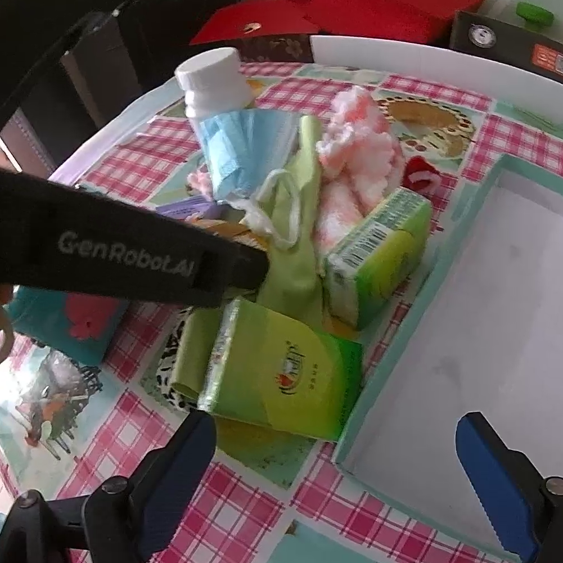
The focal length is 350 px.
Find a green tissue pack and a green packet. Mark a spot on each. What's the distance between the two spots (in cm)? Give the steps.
Green tissue pack: at (372, 260), depth ≈ 14.6 cm
Green packet: at (275, 372), depth ≈ 12.8 cm
Gap in the image plane ≈ 5.9 cm
Depth gap = 14.6 − 12.8 = 1.8 cm
Total distance = √(gap in the image plane² + depth gap²) = √(5.9² + 1.8²) = 6.2 cm
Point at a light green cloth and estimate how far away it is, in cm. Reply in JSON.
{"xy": [291, 291], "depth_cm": 16.7}
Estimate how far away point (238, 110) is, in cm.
22.4
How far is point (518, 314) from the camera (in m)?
0.174
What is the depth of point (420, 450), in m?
0.148
